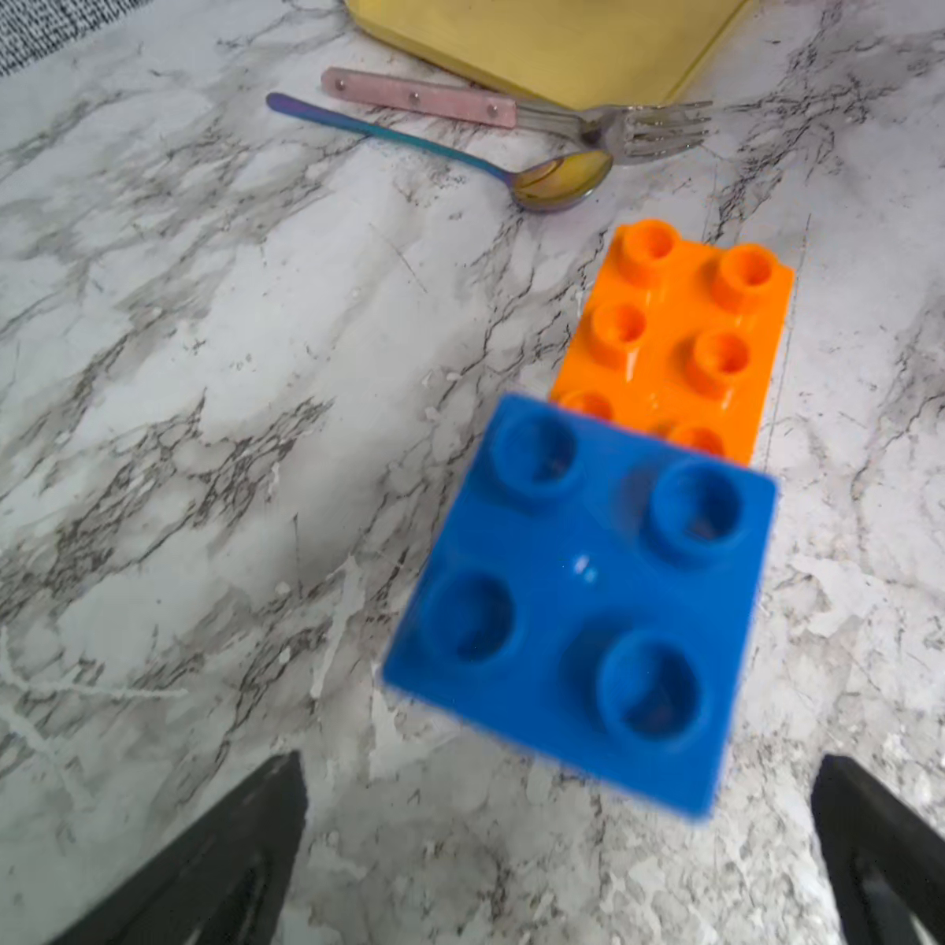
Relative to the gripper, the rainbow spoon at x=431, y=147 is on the left.
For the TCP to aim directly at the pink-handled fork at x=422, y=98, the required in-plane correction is 6.5 cm left and 13.1 cm up.
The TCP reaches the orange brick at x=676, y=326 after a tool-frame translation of 1.9 cm right, 7.2 cm up and 1.8 cm forward.
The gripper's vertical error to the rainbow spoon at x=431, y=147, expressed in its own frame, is 10.9 cm up.
